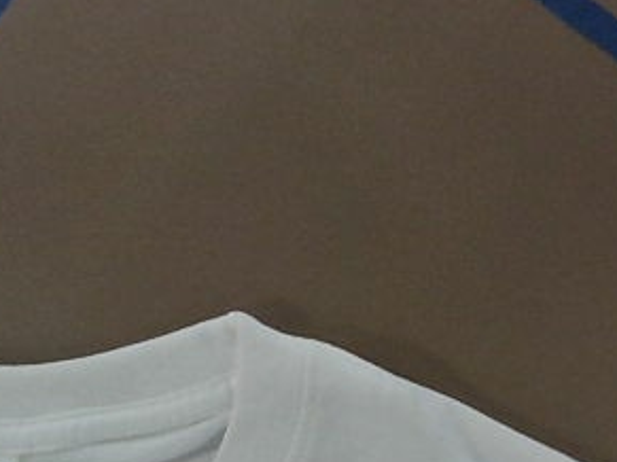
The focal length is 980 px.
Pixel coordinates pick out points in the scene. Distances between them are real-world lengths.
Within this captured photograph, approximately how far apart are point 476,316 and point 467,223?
0.091 ft

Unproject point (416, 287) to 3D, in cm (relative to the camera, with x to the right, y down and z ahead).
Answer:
(3.2, 1.7, 29.4)

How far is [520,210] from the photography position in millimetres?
291

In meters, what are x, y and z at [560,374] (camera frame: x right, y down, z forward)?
(0.074, 0.042, 0.292)

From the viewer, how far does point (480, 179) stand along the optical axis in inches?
11.51

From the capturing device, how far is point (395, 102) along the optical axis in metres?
0.294

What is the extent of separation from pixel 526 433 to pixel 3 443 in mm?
159

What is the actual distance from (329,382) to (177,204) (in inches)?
2.80

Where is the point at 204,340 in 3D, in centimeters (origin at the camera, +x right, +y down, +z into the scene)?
(-3.2, 3.3, 29.7)

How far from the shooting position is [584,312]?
0.954 feet

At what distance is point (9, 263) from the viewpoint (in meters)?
0.302

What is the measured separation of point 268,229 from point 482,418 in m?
0.085

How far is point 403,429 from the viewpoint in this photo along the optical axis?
0.292 m

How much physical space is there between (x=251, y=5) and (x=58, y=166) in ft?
0.253

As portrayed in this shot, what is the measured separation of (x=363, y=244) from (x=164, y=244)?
0.061 metres

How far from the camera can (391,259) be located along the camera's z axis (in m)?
0.295

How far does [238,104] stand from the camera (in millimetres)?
297

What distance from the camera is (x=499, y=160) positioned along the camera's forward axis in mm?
292
